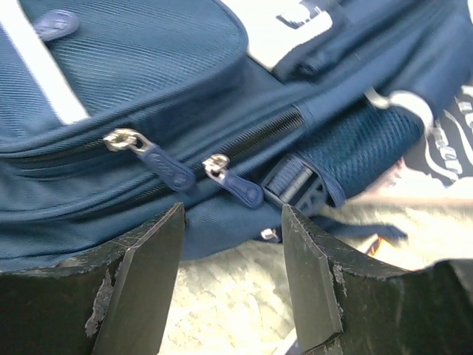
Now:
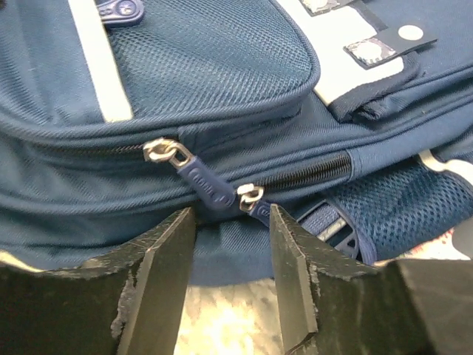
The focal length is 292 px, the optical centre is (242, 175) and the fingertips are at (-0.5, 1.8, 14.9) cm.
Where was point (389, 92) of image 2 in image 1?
[322, 46]
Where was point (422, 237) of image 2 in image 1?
[380, 169]
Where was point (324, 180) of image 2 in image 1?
[279, 135]
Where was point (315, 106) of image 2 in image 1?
[256, 72]
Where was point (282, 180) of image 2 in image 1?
[241, 144]
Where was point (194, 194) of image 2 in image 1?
[158, 178]
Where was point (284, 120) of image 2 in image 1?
[230, 91]
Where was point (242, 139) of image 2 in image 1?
[195, 116]
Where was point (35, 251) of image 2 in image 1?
[32, 261]
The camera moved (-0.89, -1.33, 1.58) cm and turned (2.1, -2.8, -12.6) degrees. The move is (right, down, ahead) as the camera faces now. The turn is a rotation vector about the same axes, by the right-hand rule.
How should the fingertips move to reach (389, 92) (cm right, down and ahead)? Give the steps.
In image 1: (322, 46)
Lens distortion: small
Without the rotation = (322, 46) rotated by (-2.1, 2.8, 12.6) degrees = (361, 78)
Disparity in x = 361 - 389 = -28 px
Pixels from centre = 361 - 242 = 119 px
Depth = (focal length * move right - pixels from centre * move ahead) / disparity = (292 * (-0.89) - 119 * 1.58) / (-28) = (-259.88 - 188.02) / (-28) = -447.9 / (-28) = 16.0 cm
Right of the camera ~ 8.2 cm
Down from the camera ~ -4.6 cm
Offset = (right, down, depth) - fingertips = (8.2, -4.6, 16.0) - (-0.5, 1.8, 14.9) = (8.7, -6.4, 1.1) cm
Between the fingers? no
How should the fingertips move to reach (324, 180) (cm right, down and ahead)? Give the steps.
In image 1: (279, 135)
Lens distortion: small
Without the rotation = (279, 135) rotated by (-2.1, 2.8, 12.6) degrees = (300, 156)
Disparity in x = 300 - 324 = -24 px
Pixels from centre = 300 - 242 = 58 px
Depth = (focal length * move right - pixels from centre * move ahead) / disparity = (292 * (-0.89) - 58 * 1.58) / (-24) = (-259.88 - 91.64) / (-24) = -351.52 / (-24) = 14.6 cm
Right of the camera = (x - centre x) * depth / focal length = (324 - 242) * 14.6 / 292 = 4.1 cm
Down from the camera = (y - centre y) * depth / focal length = (180 - 175) * 14.6 / 292 = 0.2 cm
Offset = (right, down, depth) - fingertips = (4.1, 0.2, 14.6) - (-0.5, 1.8, 14.9) = (4.6, -1.6, -0.3) cm
Between the fingers? maybe
